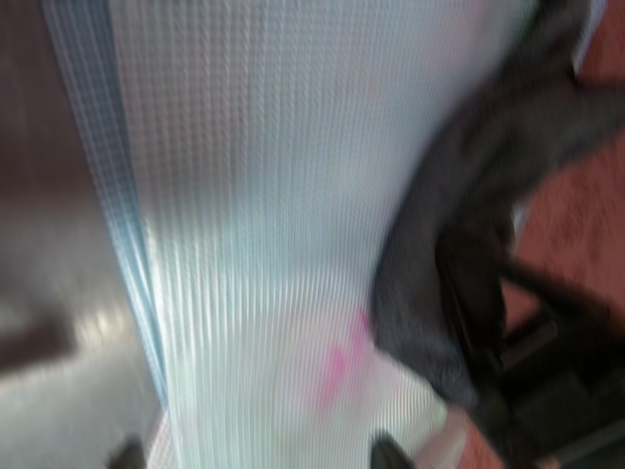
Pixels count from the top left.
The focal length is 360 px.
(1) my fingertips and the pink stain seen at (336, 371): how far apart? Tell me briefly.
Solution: The fingertips are 12.7 centimeters from the pink stain seen at (336, 371).
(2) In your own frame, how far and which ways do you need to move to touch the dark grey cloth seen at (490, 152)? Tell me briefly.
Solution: 12.7 centimeters to the right, 4.3 centimeters up and 13.7 centimeters forward, relative to the hand.
